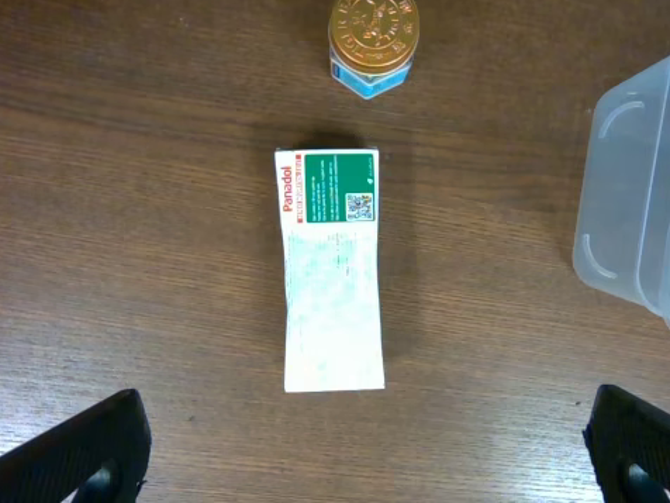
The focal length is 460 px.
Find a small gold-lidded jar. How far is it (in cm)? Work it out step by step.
Pixel: (373, 26)
Edges: (331, 47), (415, 47)
Size in the image = 415 − 331 = 84 px
True size ≈ 3.7 cm
Distance = focal length × true size ÷ size in the image = 460 × 3.7 ÷ 84 = 20.3 cm
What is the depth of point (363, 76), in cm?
21.1
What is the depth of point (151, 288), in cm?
25.0
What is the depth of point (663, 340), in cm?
27.0
